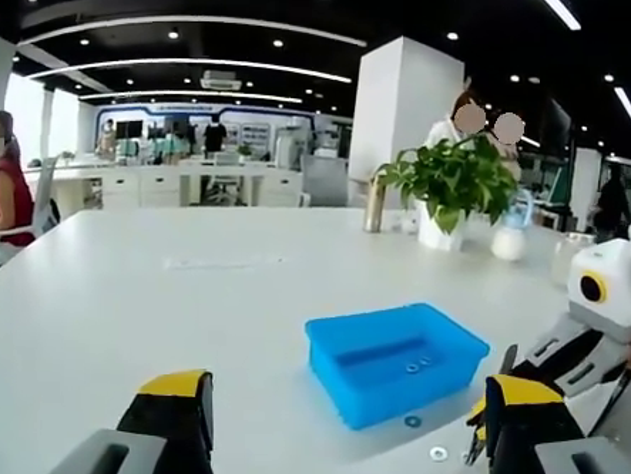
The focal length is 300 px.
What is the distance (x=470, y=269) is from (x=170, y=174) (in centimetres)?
247.8

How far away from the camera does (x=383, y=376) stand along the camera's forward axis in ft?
0.992

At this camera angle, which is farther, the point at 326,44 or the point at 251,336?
the point at 326,44

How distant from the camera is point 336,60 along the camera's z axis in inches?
163.60

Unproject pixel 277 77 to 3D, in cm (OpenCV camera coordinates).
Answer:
(-74.2, -276.4, 470.9)

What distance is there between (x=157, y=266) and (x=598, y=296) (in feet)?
2.137

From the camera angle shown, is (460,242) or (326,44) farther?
(326,44)

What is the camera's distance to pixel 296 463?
7.67 inches

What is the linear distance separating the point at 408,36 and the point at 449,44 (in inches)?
20.02

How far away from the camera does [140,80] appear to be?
4612 millimetres

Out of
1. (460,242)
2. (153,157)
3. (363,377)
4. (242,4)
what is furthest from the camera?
(153,157)

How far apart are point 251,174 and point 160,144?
297.9 centimetres

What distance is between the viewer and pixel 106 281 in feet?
1.466

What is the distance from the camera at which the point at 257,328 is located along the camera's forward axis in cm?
39.2

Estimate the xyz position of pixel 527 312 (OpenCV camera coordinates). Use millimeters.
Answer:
(388, 145, 445)

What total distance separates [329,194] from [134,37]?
361.4 cm

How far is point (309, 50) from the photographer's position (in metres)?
3.893

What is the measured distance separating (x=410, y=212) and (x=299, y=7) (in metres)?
2.962

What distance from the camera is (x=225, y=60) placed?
4.161 m

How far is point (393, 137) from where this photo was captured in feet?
9.686

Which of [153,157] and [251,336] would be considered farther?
[153,157]

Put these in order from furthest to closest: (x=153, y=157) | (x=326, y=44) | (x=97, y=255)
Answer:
1. (x=153, y=157)
2. (x=326, y=44)
3. (x=97, y=255)

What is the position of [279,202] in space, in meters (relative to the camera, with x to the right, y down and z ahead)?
(-0.351, -0.332, 2.929)
